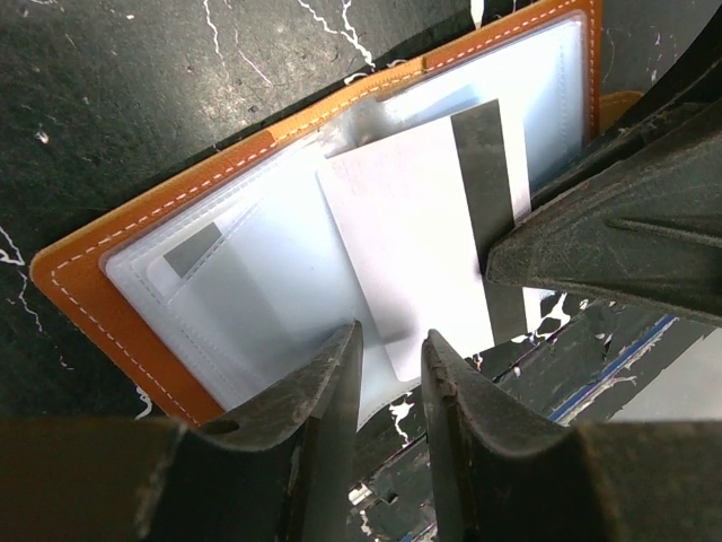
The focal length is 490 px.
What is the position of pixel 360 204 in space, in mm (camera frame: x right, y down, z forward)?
(0, -17, 127)

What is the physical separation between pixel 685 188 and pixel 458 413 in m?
0.090

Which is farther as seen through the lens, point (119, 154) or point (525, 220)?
point (525, 220)

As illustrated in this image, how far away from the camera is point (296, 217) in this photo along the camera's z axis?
0.122 meters

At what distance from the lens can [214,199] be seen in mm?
111

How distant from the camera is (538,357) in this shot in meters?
0.237

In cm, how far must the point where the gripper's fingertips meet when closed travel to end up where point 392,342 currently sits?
0.7

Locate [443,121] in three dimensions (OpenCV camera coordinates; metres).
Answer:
(0.021, -0.037, 0.121)

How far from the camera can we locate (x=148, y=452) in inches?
1.34

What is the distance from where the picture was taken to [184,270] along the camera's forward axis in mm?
113

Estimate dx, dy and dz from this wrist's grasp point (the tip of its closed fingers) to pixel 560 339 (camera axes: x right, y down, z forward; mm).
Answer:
(93, 15, 91)

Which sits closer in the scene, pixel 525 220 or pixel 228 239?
pixel 228 239

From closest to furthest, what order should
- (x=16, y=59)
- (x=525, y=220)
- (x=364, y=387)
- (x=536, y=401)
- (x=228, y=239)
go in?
1. (x=16, y=59)
2. (x=228, y=239)
3. (x=525, y=220)
4. (x=364, y=387)
5. (x=536, y=401)

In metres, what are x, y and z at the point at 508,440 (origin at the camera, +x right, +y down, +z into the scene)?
(0.019, 0.022, 0.063)

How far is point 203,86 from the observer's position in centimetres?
10.7

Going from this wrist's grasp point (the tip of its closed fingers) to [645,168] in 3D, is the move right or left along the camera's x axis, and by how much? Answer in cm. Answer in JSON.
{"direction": "right", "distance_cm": 6.3}

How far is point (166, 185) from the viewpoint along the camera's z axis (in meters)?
0.108

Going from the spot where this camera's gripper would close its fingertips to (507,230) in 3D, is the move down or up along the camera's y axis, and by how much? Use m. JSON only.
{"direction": "up", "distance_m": 0.031}

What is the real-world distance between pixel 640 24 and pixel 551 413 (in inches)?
7.91

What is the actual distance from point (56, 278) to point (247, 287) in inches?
1.56

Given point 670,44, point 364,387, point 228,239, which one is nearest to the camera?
point 228,239

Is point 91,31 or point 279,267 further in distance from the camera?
point 279,267

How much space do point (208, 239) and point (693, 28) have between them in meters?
0.203

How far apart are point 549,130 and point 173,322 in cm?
11.7

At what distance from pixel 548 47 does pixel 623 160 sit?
37mm

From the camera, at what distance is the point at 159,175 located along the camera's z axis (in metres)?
0.111

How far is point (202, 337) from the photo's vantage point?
12.2 cm
